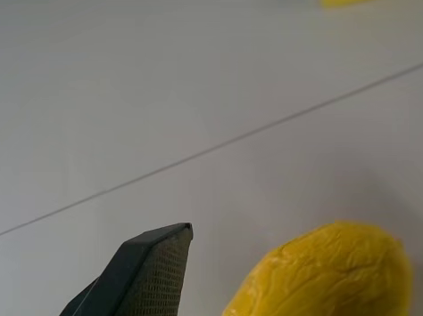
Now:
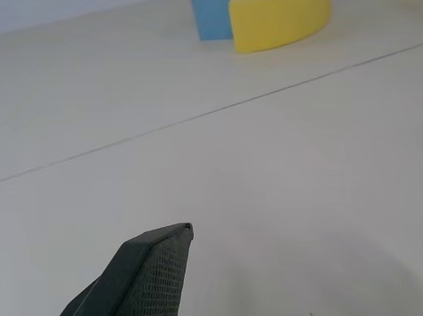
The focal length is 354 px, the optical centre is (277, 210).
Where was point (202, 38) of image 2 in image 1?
out of view
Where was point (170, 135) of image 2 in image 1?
[245, 150]
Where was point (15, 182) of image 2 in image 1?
[65, 212]
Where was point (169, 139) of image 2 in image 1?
[244, 156]
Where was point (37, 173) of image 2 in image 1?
[88, 200]
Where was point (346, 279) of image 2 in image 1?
out of view
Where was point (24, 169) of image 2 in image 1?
[73, 192]
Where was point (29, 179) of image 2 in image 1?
[80, 209]
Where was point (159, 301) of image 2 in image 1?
on the gripper
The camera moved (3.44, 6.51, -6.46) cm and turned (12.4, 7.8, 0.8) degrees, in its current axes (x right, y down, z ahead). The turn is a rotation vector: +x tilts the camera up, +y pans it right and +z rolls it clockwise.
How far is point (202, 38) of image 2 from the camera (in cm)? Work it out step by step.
Match in image 1: out of view, so can't triangulate
Depth ≈ 38.2 cm
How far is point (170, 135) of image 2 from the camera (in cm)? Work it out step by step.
Match in image 1: (245, 150)
Lens distortion: small
With the camera's turn undone = (245, 150) rotated by (-12.4, -7.8, -0.8) degrees = (196, 228)
Disparity in y = 228 − 135 = 93 px
Pixels from centre = 228 − 210 = 18 px
Depth = (focal length × move down − pixels from centre × move ahead) / disparity = (354 × 6.51 − 18 × (-6.46)) / 93 = (2304.54 − (-116.28)) / 93 = 2420.82 / 93 = 26.0 cm
